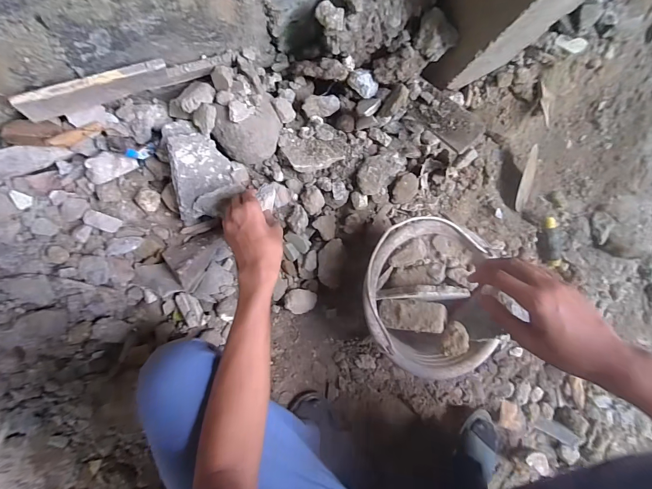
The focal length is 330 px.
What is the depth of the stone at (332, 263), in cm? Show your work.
Endpoints: (337, 238), (329, 288)
Physical size: about 9.7 cm
Apparent size = sqrt((337 - 329)^2 + (288 - 238)^2) = 51 px
Distance from the camera = focal length * physical size / apparent size = 330 * 9.7 / 51 = 62.8 cm
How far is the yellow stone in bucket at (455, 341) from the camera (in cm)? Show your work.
Endpoints: (455, 320), (455, 356)
Physical size: about 5.9 cm
Apparent size = 356 - 320 = 36 px
Distance from the camera = focal length * physical size / apparent size = 330 * 5.9 / 36 = 54.1 cm
